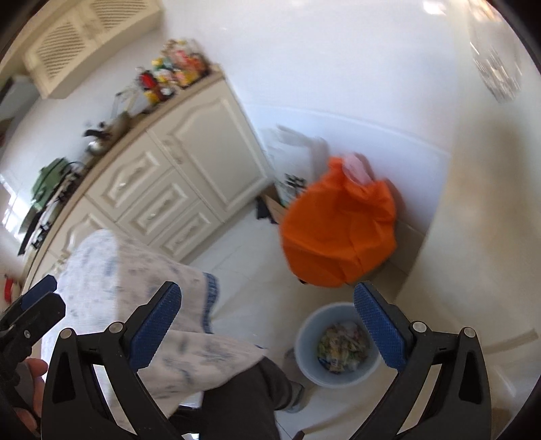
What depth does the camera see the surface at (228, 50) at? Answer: 577 mm
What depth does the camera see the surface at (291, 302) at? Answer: 846 mm
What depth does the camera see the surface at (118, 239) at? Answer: 325 mm
